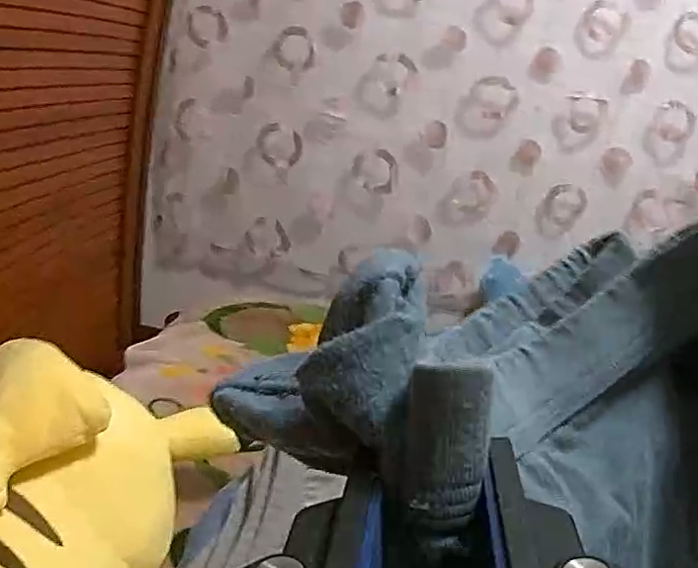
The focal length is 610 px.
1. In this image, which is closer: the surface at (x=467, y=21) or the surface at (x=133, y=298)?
The surface at (x=133, y=298)
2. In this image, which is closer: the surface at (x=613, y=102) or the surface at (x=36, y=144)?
The surface at (x=36, y=144)
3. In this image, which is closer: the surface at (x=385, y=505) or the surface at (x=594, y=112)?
The surface at (x=385, y=505)
